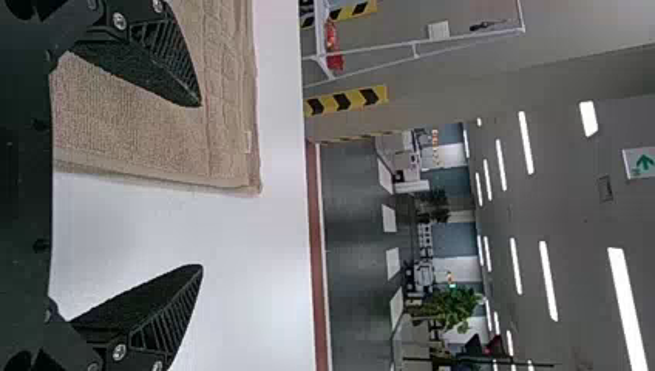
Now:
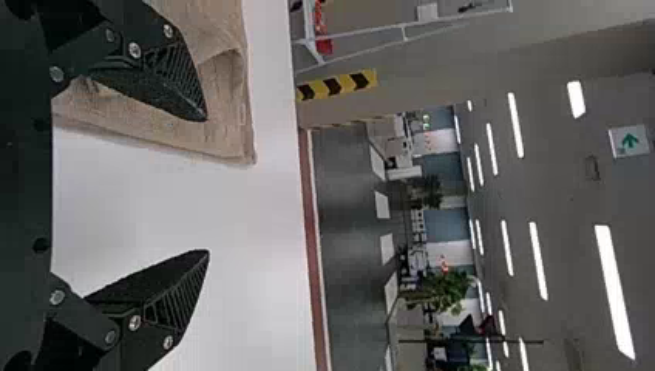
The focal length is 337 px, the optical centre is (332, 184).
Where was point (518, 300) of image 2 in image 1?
[527, 320]
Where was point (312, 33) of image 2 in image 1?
[323, 49]
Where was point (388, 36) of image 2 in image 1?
[399, 53]
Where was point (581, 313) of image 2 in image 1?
[593, 337]
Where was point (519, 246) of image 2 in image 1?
[529, 265]
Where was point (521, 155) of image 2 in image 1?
[531, 172]
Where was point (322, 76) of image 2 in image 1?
[331, 91]
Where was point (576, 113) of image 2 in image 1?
[589, 133]
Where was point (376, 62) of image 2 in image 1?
[386, 78]
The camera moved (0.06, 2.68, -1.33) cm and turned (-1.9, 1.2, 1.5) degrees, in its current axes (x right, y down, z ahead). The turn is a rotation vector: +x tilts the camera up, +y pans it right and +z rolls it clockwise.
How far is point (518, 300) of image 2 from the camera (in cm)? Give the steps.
Match in image 1: (527, 320)
Lens distortion: small
With the camera's turn undone = (527, 320) rotated by (1.9, -1.2, -1.5) degrees = (519, 301)
Parallax in x = 519 - 518 = 1 px, too small to triangulate
Depth by eye ≈ 736.2 cm
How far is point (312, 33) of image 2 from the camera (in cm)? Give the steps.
Match in image 1: (323, 49)
Lens distortion: small
With the camera's turn undone = (323, 49) rotated by (1.9, -1.2, -1.5) degrees = (312, 36)
Parallax in y = 36 - 33 = 3 px, too small to triangulate
Depth by eye ≈ 200.6 cm
